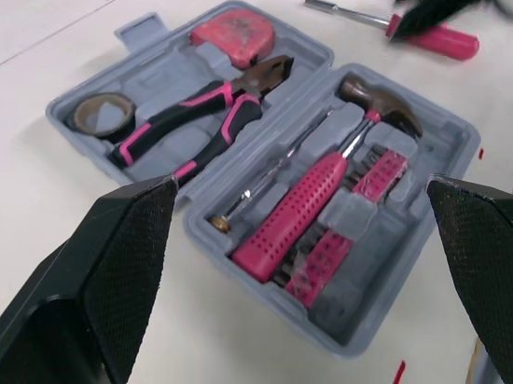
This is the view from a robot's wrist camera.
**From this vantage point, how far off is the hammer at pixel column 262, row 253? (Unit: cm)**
20.2 cm

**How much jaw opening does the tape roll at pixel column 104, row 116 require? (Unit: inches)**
1.7 in

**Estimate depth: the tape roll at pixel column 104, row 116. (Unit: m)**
0.257 m

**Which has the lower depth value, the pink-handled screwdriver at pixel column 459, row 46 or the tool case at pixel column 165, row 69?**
the tool case

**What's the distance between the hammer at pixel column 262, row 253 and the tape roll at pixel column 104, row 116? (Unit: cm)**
14.9 cm

